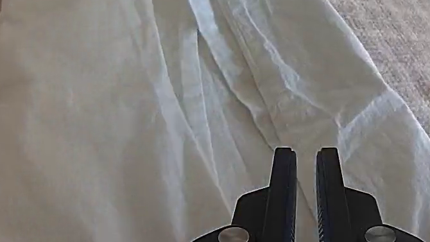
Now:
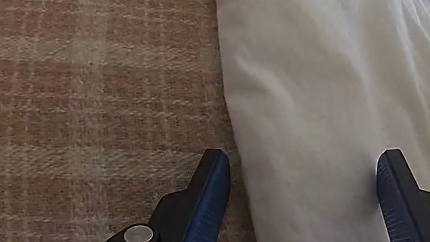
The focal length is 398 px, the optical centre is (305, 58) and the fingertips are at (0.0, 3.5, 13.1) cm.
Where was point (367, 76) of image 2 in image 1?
[116, 233]
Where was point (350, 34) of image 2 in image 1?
[101, 188]
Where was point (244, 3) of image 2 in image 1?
out of view
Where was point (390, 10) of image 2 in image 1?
[157, 148]
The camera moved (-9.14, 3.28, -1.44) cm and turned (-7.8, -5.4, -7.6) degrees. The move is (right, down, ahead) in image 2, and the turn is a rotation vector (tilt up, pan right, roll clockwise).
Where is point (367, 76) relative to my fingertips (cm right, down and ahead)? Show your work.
Same point in image 1: (116, 233)
Lens distortion: too large to triangulate
Depth: about 15.3 cm
Right of the camera = (x - centre x) * depth / focal length = (367 - 305) * 15.3 / 398 = 2.4 cm
Down from the camera = (y - centre y) * depth / focal length = (76 - 58) * 15.3 / 398 = 0.7 cm
Offset = (right, down, depth) - fingertips = (2.4, 0.7, 15.3) - (0.0, 3.5, 13.1) = (2.4, -2.8, 2.2) cm
Between the fingers? no
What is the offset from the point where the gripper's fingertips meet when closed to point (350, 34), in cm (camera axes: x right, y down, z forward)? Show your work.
Same point in image 1: (101, 188)
Lens distortion: too large to triangulate
Depth: about 16.0 cm
Right of the camera = (x - centre x) * depth / focal length = (350 - 305) * 16.0 / 398 = 1.8 cm
Down from the camera = (y - centre y) * depth / focal length = (34 - 58) * 16.0 / 398 = -1.0 cm
Offset = (right, down, depth) - fingertips = (1.8, -1.0, 16.0) - (0.0, 3.5, 13.1) = (1.8, -4.5, 2.9) cm
Between the fingers? no
